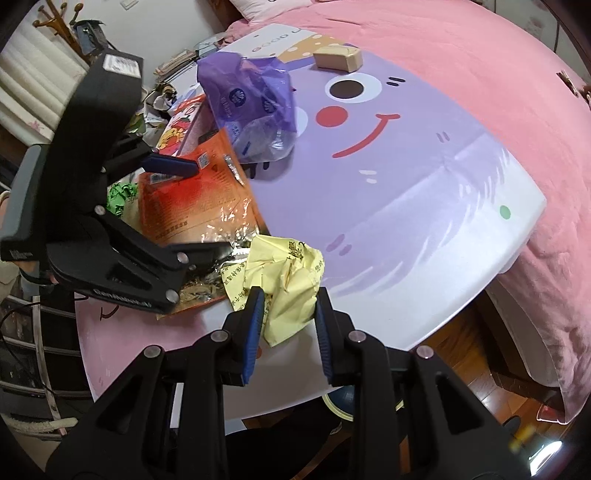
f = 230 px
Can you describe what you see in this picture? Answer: Black gripper jaws reach over a small table with a cartoon face on it, where packets and crumpled paper lie next to a bed with pink bedding, while another black gripper reaches in from the left.
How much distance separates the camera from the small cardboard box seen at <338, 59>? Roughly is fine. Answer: Close to 23 centimeters.
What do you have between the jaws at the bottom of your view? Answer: Nothing gripped, as far as I can see
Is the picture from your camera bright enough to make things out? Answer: Yes, the scene is well lit and most things are easy to make out.
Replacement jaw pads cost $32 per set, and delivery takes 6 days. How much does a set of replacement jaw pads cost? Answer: A set of replacement jaw pads costs $32.
